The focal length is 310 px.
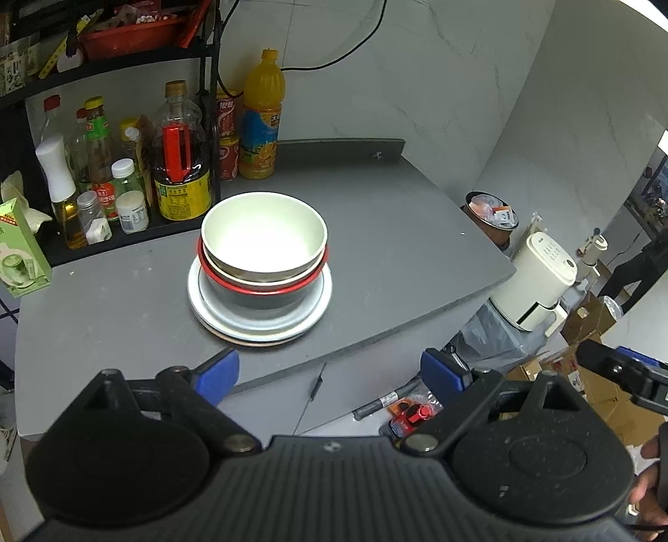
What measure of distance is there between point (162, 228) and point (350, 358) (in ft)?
1.257

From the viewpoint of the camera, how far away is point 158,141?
389 millimetres

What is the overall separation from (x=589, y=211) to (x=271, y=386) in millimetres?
1152

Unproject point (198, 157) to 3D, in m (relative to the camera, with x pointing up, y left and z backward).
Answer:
(0.195, 0.211, -0.438)

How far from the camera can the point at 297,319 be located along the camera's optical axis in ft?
1.287

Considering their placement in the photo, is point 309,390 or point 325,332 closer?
point 325,332

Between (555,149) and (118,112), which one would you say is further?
(555,149)

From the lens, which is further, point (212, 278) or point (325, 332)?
point (325, 332)

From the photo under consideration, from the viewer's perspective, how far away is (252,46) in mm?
469

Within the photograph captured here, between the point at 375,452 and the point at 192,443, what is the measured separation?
3.9 cm

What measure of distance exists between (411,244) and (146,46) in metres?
0.579

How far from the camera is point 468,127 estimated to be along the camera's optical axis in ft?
3.070

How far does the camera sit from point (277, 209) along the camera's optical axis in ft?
1.320

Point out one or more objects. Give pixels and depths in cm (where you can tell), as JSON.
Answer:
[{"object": "green carton", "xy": [21, 249]}, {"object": "white bowl", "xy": [264, 235], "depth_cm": 38.2}, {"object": "black rack", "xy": [139, 68]}, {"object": "grey counter", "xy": [397, 249], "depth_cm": 58.0}, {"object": "orange juice bottle", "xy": [261, 116], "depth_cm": 52.4}]

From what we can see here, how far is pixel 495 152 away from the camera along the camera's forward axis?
3.608 ft

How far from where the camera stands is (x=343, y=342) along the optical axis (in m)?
0.430

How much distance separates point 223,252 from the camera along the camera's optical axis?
352mm

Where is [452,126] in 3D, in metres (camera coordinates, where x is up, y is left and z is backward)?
(0.512, -0.406, -0.899)
